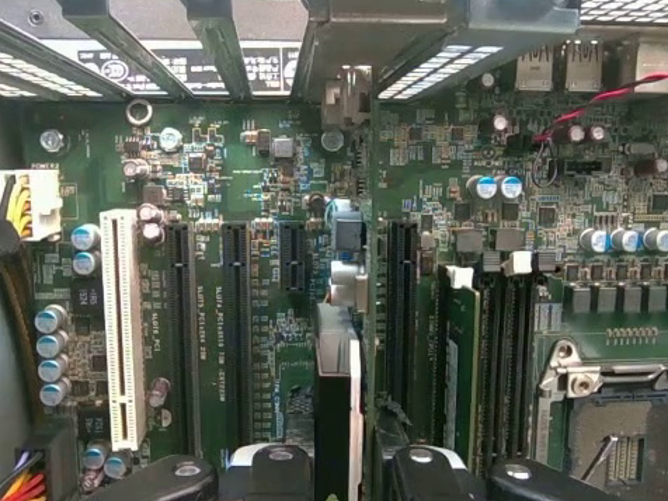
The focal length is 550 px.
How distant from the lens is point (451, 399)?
20.9cm

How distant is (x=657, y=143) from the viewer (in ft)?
0.706

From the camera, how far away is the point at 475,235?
0.210 meters

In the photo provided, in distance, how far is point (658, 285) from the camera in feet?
0.729

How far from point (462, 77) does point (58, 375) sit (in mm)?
171

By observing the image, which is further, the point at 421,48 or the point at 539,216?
the point at 539,216

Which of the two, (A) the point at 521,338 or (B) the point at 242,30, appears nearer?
(B) the point at 242,30

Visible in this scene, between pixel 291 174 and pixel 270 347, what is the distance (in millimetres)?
66

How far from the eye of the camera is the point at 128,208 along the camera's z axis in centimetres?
19.7

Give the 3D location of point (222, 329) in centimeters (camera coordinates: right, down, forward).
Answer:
(-4.2, 3.0, 20.7)

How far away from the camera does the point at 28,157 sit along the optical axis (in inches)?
7.52

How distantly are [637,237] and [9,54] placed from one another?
0.215m

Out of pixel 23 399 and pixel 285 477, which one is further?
pixel 23 399

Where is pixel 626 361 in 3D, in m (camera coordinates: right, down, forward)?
(0.118, 0.045, 0.226)

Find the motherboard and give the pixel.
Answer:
(285, 178)

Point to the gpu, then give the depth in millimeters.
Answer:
[340,424], 131 millimeters

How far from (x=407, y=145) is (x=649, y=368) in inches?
5.26

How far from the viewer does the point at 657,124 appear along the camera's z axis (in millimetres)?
214

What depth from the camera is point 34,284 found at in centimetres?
19.7
